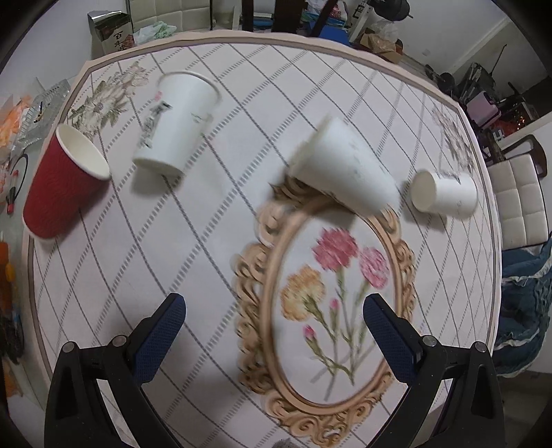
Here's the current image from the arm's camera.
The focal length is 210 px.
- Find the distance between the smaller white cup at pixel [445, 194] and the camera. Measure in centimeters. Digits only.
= 19.0
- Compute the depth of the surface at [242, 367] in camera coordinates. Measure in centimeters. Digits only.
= 18.0
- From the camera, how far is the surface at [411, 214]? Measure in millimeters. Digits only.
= 236
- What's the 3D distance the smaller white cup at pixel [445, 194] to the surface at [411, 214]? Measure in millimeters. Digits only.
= 57
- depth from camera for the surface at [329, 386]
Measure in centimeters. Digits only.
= 18.9
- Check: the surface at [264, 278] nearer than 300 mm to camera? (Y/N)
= Y
